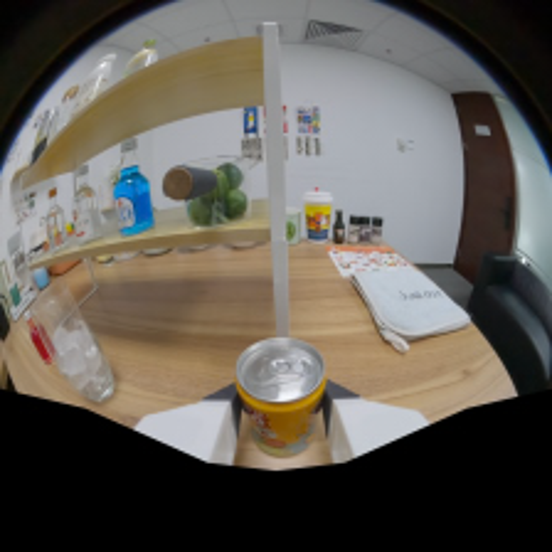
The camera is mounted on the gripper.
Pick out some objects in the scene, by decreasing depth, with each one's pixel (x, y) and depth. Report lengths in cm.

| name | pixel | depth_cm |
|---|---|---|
| small dark bottle | [338, 232] | 59.6 |
| spice jar | [353, 230] | 58.8 |
| spice jar | [365, 230] | 58.5 |
| white cloth pouch | [405, 304] | 29.2 |
| wooden shelf | [171, 227] | 17.6 |
| blue liquid bottle | [134, 213] | 15.9 |
| green lime | [237, 203] | 15.9 |
| clear bowl | [230, 200] | 15.5 |
| green lime | [200, 210] | 15.3 |
| green lime | [235, 176] | 15.1 |
| green lime | [223, 183] | 14.6 |

